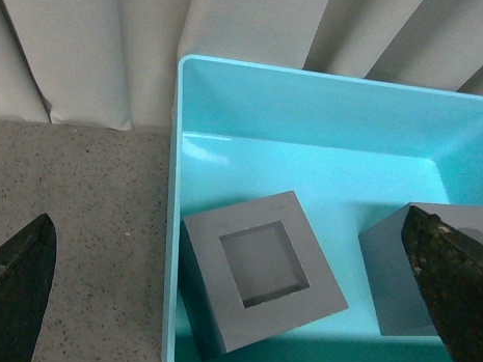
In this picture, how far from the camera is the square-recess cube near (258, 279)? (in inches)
10.9
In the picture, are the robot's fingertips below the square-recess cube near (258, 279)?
no
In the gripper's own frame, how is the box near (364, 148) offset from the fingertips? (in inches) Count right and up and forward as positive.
(7.2, -6.1, 12.1)
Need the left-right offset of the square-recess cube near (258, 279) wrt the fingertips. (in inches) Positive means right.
1.5
